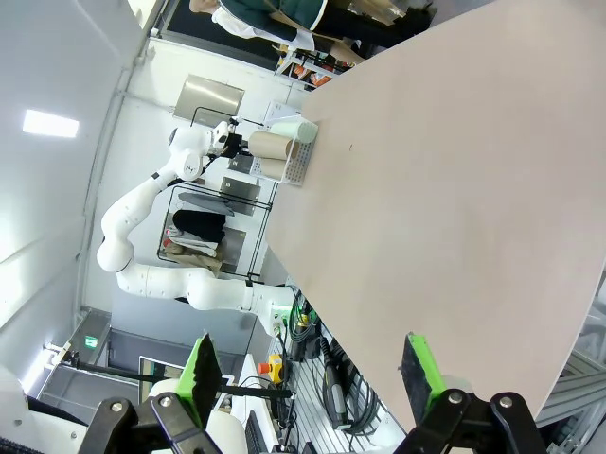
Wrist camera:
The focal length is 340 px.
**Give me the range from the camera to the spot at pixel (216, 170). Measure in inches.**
167.2

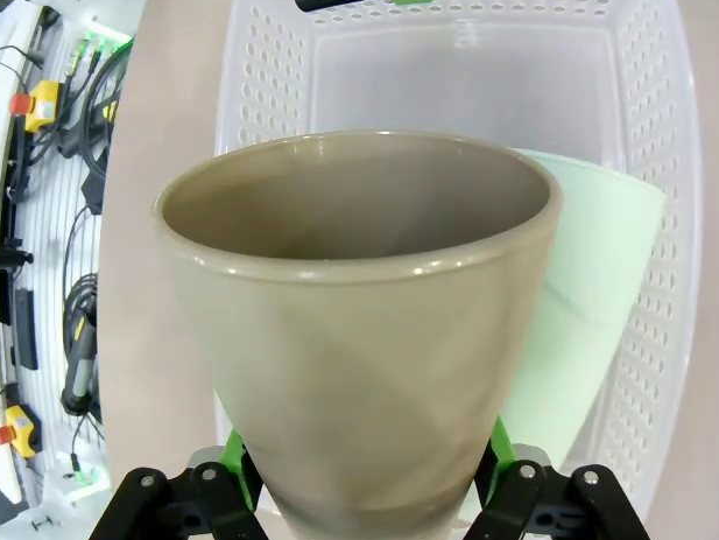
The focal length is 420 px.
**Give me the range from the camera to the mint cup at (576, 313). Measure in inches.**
5.2

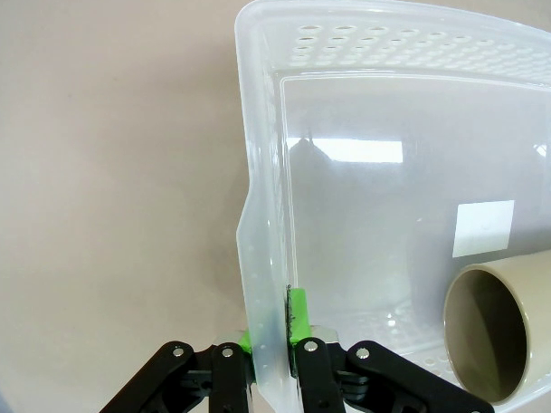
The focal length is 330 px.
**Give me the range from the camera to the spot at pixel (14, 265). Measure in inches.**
8.1

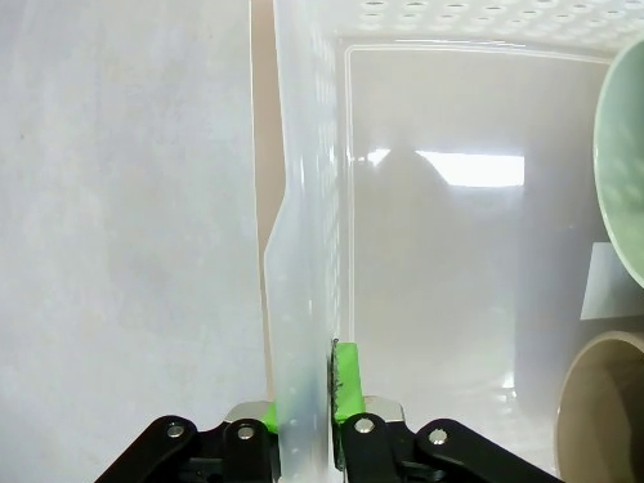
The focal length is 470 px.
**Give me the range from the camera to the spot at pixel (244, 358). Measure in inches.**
52.0

